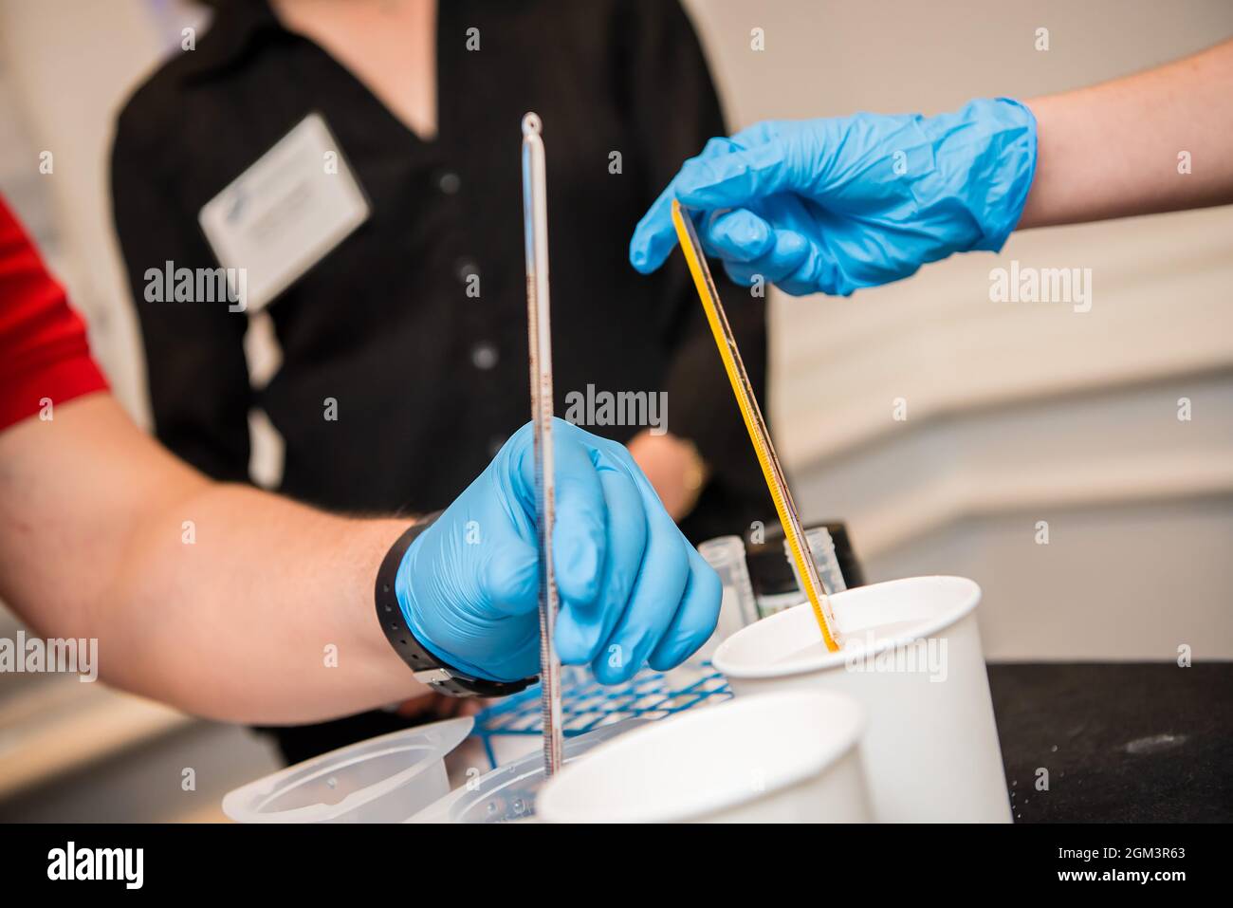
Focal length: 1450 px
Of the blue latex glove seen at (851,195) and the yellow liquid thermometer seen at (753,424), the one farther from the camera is the blue latex glove.
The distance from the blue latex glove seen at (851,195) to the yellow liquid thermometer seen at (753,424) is eighteen centimetres.
